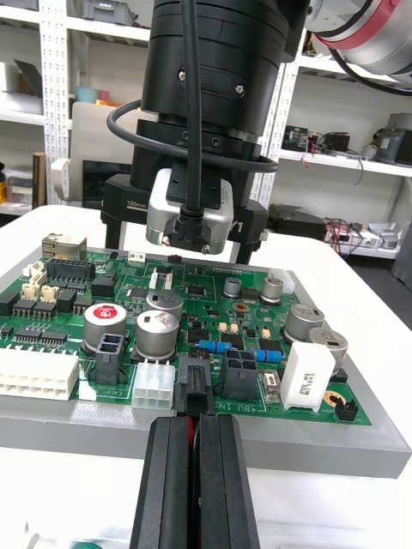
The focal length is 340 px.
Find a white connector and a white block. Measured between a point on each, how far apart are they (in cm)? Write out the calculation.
White connector: at (154, 388), depth ≈ 11.3 cm
White block: at (307, 375), depth ≈ 11.3 cm
Gap in the image plane ≈ 5.2 cm
Depth gap = 11.3 - 11.3 = 0.0 cm
Distance = sqrt(gap in the image plane^2 + depth gap^2) = sqrt(5.2^2 + 0.0^2) = 5.2 cm
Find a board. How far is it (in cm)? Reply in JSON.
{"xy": [206, 330], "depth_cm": 16.4}
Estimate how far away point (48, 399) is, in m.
0.113
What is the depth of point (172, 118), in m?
0.206
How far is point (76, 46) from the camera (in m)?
2.126
